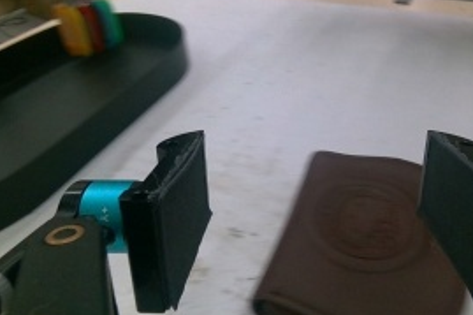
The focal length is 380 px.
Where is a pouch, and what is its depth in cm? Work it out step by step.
Position in the image: (375, 252)
Edges: (287, 224), (463, 299)
Span in the image = √((463 - 287)² + (299 - 224)²) = 191 px
True span ≈ 8.0 cm
Depth = focal length × true span / span in the image = 380 × 8.0 / 191 = 15.9 cm
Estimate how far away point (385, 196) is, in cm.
19.4
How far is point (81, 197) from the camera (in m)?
0.08
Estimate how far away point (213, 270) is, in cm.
19.5
